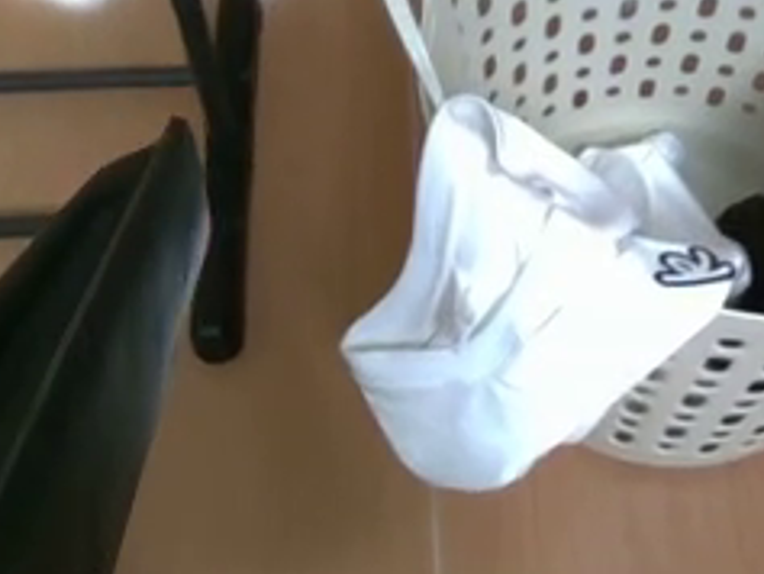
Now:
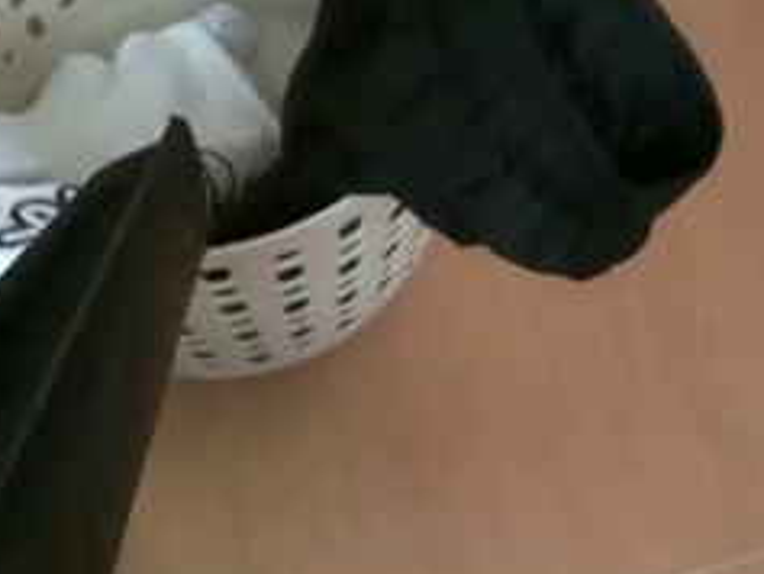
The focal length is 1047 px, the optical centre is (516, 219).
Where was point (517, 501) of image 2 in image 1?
out of view
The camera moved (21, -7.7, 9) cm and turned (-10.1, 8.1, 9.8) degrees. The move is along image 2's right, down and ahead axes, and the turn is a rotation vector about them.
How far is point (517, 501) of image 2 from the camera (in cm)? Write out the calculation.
Same point in image 1: out of view, so can't triangulate
Depth: about 74.3 cm
